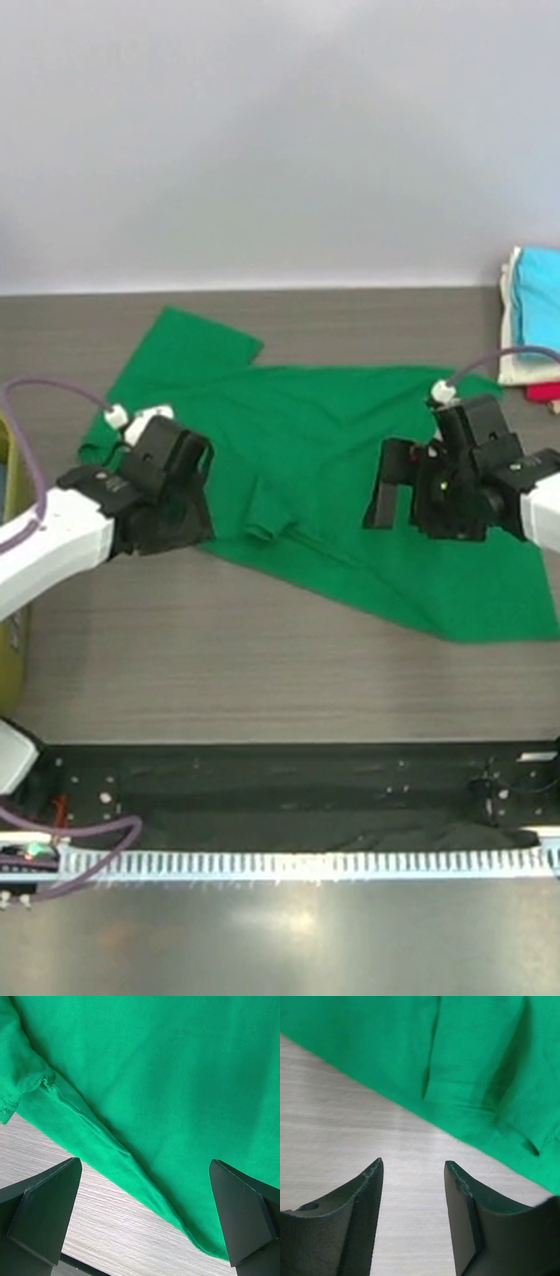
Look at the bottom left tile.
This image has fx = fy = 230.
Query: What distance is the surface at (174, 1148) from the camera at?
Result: approx. 0.209 meters
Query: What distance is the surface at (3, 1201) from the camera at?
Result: approx. 0.075 meters
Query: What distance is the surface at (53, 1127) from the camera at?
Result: approx. 0.264 meters
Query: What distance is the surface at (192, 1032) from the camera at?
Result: approx. 0.170 meters
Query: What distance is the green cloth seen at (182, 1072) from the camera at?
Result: approx. 0.183 meters
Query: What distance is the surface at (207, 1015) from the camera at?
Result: approx. 0.161 meters
